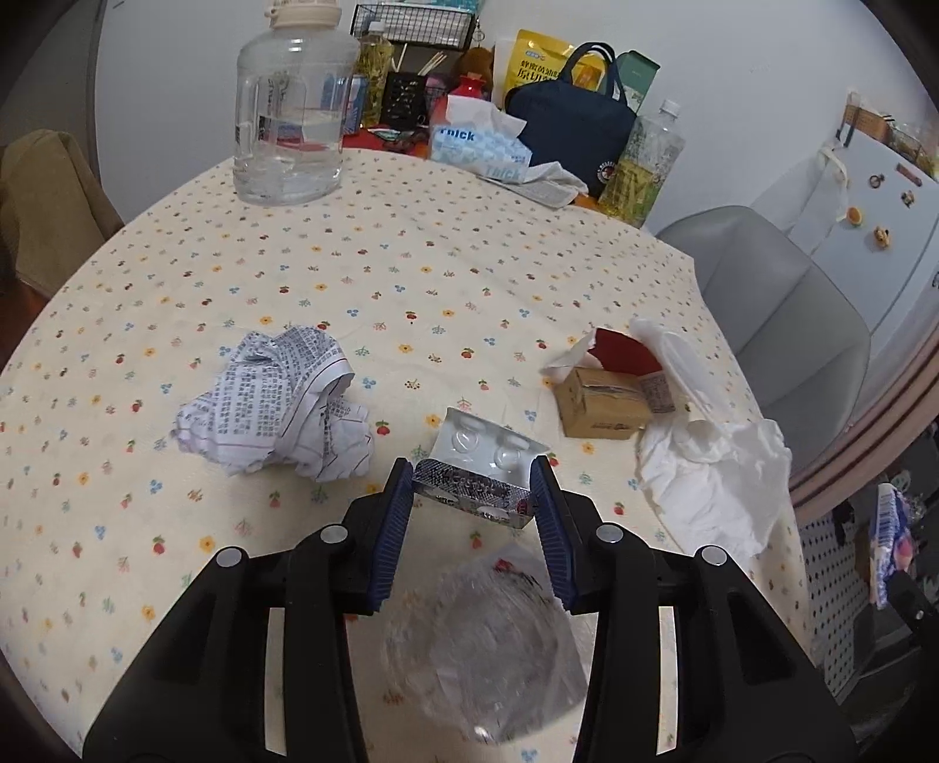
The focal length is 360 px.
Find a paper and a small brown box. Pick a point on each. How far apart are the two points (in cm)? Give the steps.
Paper: at (275, 406), depth ≈ 12.0 cm
Small brown box: at (601, 404), depth ≈ 18.1 cm
Difference across the image ≈ 14.2 cm
Depth difference = 18.1 − 12.0 = 6.1 cm
Total distance = √(difference across the image² + depth difference²) = √(14.2² + 6.1²) = 15.5 cm
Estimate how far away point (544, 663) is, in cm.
8.7
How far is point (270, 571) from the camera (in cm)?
6.9
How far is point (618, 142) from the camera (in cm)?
47.1
